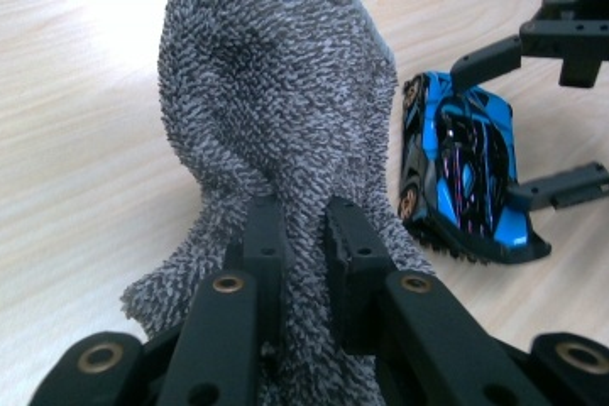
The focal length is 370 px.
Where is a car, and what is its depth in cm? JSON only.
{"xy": [459, 168], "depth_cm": 20.3}
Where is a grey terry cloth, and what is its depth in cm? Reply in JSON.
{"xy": [276, 68], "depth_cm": 8.7}
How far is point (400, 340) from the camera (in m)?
0.06
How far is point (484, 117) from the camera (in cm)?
23.4
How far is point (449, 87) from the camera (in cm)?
24.3
